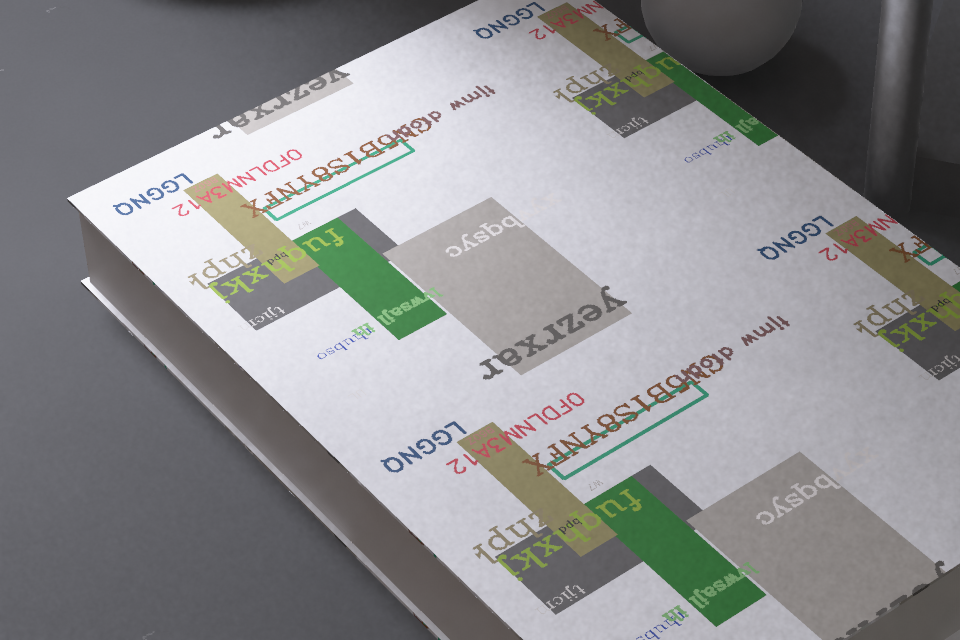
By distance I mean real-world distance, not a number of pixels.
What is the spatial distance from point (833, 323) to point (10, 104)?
0.240 m

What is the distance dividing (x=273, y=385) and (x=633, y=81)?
136 mm

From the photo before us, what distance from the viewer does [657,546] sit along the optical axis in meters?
0.581

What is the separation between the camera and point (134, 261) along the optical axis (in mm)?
650

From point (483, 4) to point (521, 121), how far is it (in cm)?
4.9

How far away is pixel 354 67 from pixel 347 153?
0.034 metres

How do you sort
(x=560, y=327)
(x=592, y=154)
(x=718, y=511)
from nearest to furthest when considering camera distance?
(x=718, y=511)
(x=560, y=327)
(x=592, y=154)

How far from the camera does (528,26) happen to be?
0.713 meters

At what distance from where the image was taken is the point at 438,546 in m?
0.582

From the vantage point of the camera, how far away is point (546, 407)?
2.007 ft

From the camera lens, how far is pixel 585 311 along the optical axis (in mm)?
634

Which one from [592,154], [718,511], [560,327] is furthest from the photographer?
[592,154]

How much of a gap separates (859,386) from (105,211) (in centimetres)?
18.5

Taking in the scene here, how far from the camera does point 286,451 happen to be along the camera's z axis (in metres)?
0.628

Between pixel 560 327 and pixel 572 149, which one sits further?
pixel 572 149

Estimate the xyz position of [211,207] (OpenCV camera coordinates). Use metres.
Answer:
(-0.064, -0.027, 0.664)

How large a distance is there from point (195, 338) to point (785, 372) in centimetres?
13.7

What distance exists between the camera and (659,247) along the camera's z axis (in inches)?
25.57

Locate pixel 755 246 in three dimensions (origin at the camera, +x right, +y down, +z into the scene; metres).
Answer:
(0.065, -0.017, 0.649)

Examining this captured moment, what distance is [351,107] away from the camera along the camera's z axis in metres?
0.690

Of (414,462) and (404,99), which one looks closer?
(414,462)

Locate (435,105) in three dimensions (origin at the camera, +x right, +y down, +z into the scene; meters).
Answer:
(-0.011, -0.053, 0.690)

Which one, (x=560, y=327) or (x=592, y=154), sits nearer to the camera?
(x=560, y=327)
